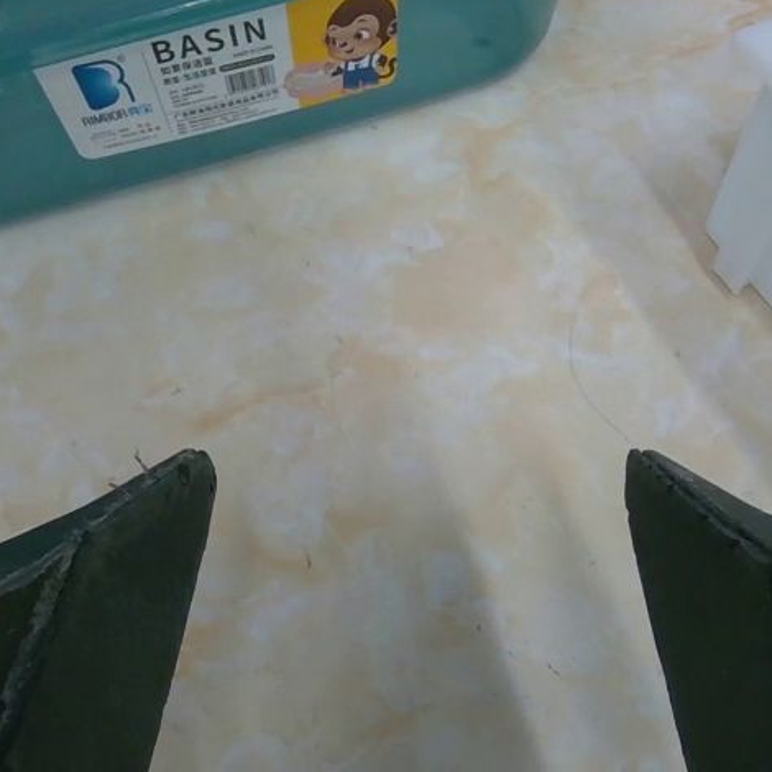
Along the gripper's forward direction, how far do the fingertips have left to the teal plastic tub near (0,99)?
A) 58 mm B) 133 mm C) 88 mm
B)
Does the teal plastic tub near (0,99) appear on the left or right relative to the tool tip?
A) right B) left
B)
